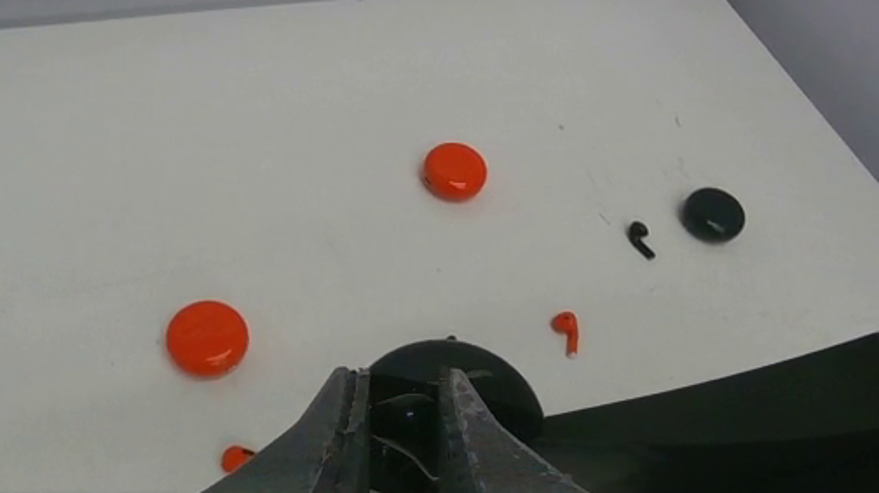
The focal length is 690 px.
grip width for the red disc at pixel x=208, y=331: 5 cm
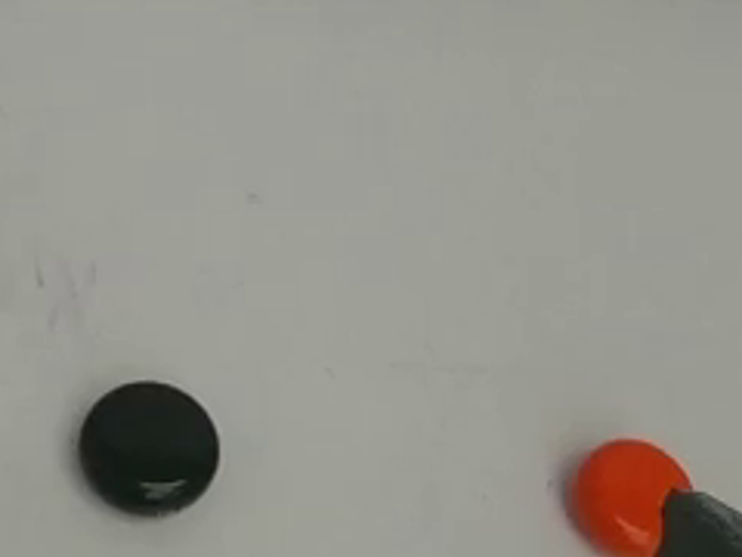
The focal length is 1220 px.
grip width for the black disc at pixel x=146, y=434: 5 cm
